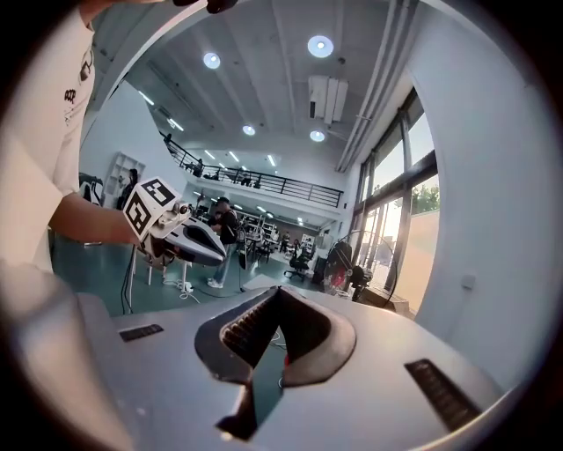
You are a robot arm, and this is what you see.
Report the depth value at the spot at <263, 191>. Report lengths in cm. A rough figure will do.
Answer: 574 cm
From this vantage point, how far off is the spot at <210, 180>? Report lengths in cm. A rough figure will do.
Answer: 613 cm
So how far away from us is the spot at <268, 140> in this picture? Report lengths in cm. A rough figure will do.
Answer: 522 cm
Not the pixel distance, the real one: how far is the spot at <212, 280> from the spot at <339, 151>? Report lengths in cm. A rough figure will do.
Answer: 623 cm
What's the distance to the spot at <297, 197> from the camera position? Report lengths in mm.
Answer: 5503 mm
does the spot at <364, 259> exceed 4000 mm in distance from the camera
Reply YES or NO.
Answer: NO
